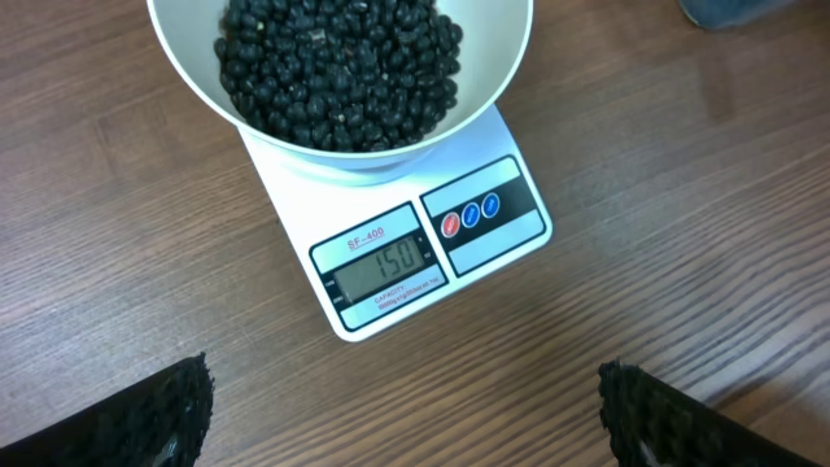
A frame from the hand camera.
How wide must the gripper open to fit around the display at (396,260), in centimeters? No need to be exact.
About 2 cm.
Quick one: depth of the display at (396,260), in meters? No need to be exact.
Somewhere near 0.25 m.
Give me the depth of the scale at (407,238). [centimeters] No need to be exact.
Roughly 26 cm.
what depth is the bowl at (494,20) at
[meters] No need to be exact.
0.23 m.
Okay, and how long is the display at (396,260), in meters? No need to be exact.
My estimate is 0.05 m.
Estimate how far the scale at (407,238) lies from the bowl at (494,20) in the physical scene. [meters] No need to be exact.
It comes to 0.13 m.
